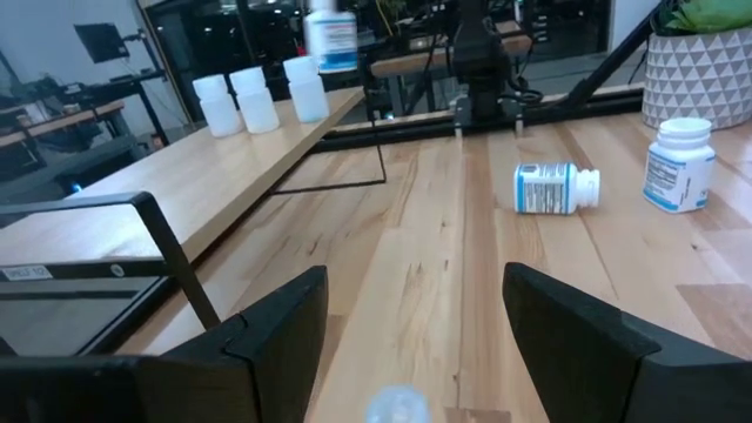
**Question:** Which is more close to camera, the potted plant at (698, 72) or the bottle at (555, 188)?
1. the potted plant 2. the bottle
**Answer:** 2. the bottle

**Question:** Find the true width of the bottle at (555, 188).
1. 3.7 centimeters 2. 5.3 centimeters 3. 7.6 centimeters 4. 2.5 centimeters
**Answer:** 2. 5.3 centimeters

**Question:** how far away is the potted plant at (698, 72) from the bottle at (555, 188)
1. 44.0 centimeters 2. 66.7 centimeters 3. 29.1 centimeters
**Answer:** 3. 29.1 centimeters

